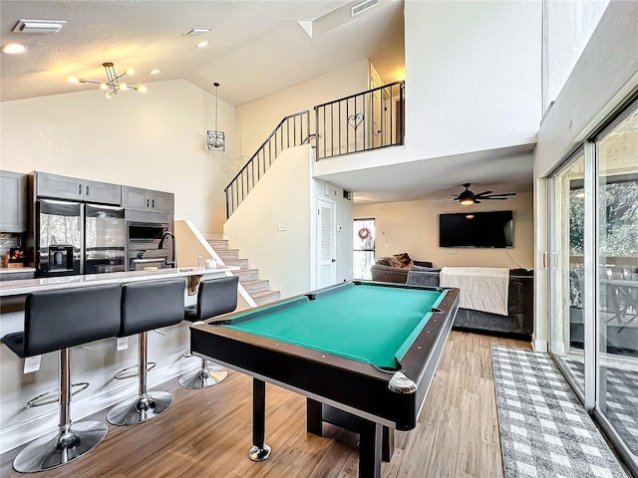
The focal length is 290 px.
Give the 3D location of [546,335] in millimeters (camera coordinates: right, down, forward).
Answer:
(2759, 1165, 3459)

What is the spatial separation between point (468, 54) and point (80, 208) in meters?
5.46

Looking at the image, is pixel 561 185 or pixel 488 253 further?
pixel 488 253

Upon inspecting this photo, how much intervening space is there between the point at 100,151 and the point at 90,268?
2.07 meters

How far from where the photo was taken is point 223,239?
5883mm

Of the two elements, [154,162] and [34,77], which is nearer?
[34,77]

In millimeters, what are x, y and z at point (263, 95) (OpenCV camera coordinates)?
(-1358, -3535, 7008)

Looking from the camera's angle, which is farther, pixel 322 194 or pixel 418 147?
pixel 322 194

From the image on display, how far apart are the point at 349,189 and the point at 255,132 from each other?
118 inches

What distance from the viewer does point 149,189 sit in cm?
505

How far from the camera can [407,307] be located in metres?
2.27

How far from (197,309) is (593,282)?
10.6 ft

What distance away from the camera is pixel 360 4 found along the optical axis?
455 cm

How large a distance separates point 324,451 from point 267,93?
7186 millimetres

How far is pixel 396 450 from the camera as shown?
6.11 feet

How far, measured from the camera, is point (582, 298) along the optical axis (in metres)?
2.57

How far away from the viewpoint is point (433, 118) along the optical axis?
12.4ft

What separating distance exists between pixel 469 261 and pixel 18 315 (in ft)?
26.0

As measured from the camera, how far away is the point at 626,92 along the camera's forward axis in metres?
1.51

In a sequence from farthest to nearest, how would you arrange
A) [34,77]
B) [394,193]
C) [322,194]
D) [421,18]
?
[394,193] > [322,194] > [421,18] > [34,77]

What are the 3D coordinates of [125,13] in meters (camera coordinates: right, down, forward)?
(-1.68, -1.95, 2.47)

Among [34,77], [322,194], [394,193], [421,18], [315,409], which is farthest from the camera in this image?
[394,193]

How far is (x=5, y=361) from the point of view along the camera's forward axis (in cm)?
184
